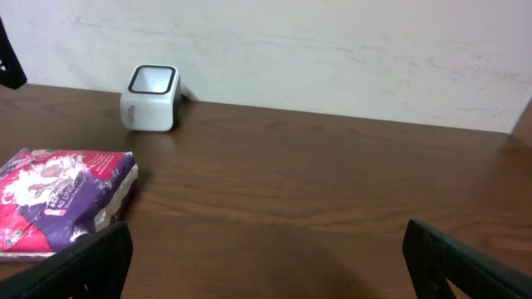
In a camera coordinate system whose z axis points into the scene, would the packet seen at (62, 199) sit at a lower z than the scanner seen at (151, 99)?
yes

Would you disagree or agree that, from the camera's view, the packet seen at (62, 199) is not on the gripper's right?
agree

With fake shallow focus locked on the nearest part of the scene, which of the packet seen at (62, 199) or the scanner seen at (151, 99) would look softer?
the scanner

